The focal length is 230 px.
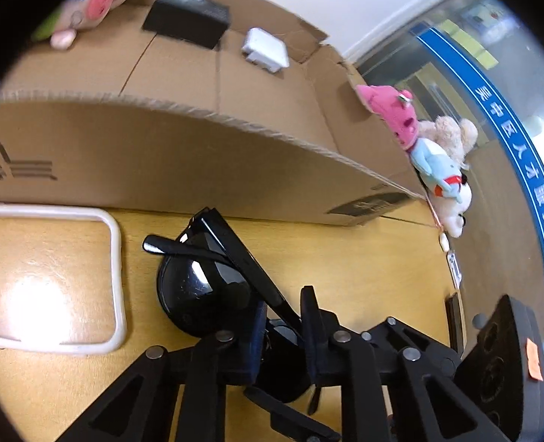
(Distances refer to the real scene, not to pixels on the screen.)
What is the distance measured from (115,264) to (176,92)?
148 millimetres

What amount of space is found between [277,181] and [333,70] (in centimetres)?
30.8

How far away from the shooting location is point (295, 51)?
335 millimetres

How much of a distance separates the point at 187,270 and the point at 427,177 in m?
0.545

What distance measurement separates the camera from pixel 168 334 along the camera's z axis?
10.4 cm

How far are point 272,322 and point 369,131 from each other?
246 millimetres

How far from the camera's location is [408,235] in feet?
1.145

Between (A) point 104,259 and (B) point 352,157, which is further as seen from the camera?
(B) point 352,157

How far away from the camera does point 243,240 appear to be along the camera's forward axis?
0.156 m

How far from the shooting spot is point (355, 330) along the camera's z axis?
0.607ft

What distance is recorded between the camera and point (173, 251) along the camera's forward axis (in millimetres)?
98

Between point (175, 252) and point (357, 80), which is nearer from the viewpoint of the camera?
point (175, 252)

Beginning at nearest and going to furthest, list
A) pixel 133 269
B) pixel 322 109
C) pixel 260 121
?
pixel 133 269, pixel 260 121, pixel 322 109

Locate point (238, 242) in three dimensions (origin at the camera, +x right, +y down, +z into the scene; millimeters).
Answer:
(-16, 10, 108)

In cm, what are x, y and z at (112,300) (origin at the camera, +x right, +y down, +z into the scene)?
(-8.3, 4.0, 9.3)

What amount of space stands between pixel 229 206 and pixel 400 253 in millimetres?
279

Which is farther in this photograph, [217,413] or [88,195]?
[88,195]

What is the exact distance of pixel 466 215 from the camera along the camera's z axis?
54.1cm

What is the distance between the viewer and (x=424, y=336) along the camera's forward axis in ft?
0.429

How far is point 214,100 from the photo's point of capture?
0.185m

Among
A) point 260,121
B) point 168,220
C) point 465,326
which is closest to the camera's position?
point 168,220

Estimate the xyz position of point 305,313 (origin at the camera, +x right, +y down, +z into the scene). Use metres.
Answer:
(0.014, 0.040, 0.093)

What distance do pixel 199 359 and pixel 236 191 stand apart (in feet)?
0.263
